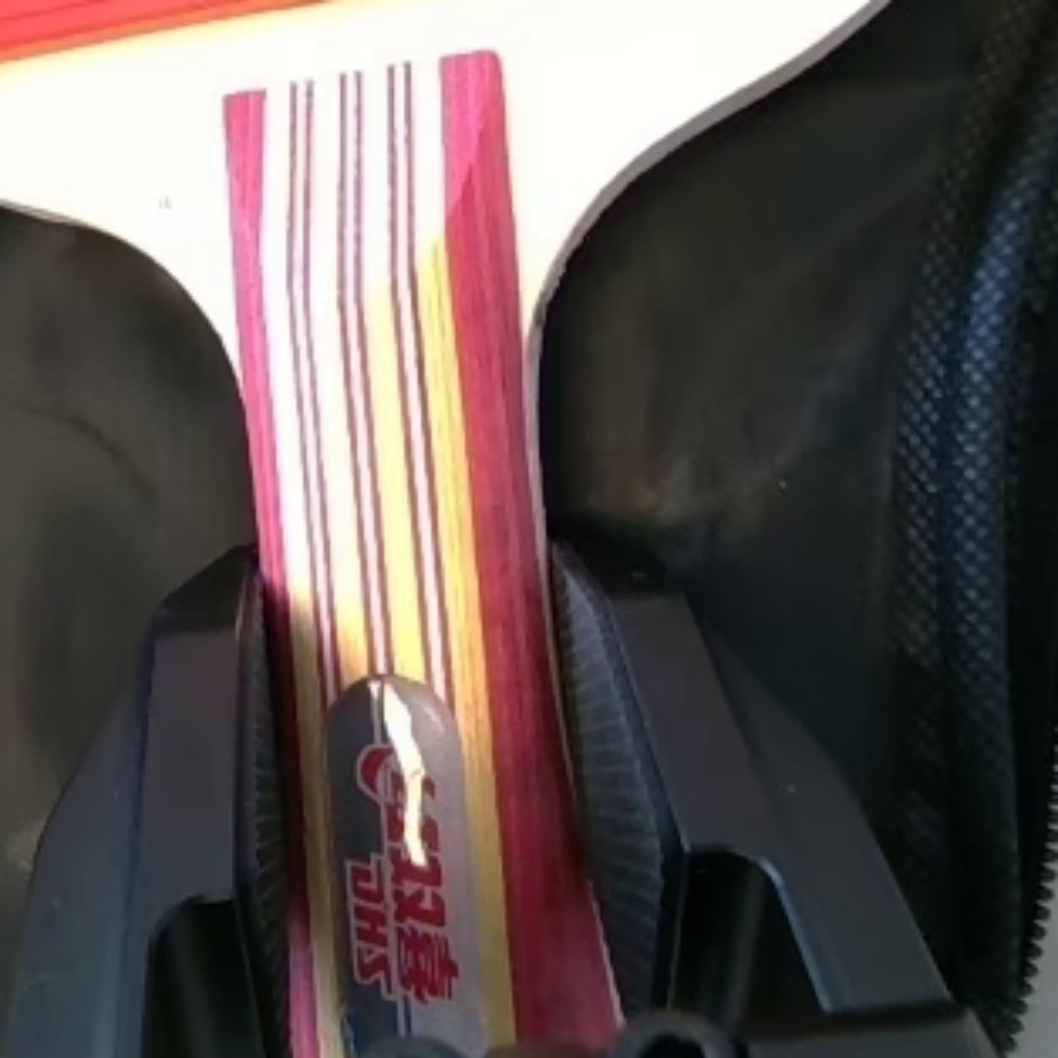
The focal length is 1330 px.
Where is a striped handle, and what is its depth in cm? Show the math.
Location: (443, 918)
Edge pixels: (265, 570), (540, 548)
Apparent size = √((540 - 265)² + (570 - 548)²) = 276 px
Actual size ≈ 2.5 cm
Depth = focal length × actual size / apparent size = 1330 × 2.5 / 276 = 12.0 cm
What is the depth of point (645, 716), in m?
0.098
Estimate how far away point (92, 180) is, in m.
0.121
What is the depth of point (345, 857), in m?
0.116
